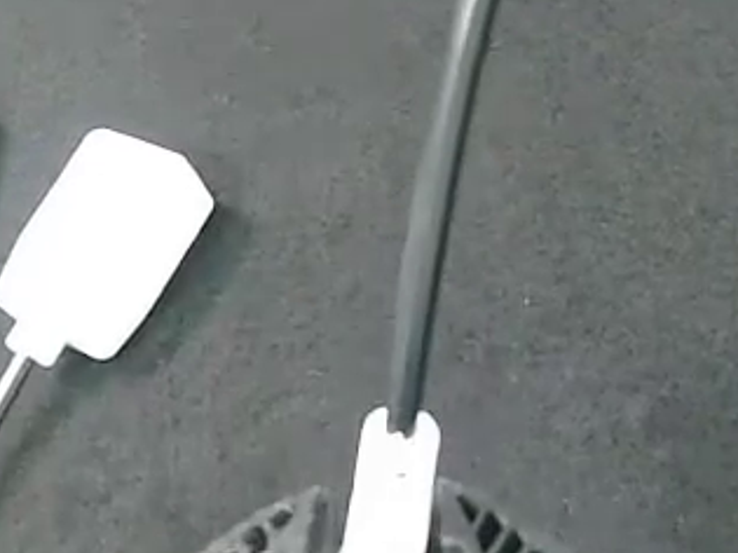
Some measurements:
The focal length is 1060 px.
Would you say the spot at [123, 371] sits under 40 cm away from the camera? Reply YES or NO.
YES
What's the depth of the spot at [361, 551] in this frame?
~11.8 cm
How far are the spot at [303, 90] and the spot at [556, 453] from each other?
~11.6 cm
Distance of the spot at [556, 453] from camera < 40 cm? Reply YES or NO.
YES
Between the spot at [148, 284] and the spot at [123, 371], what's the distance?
~2.1 cm
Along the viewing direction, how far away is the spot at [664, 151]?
~23.5 cm
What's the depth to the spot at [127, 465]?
~23.8 cm
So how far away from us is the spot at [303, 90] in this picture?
~27.3 cm
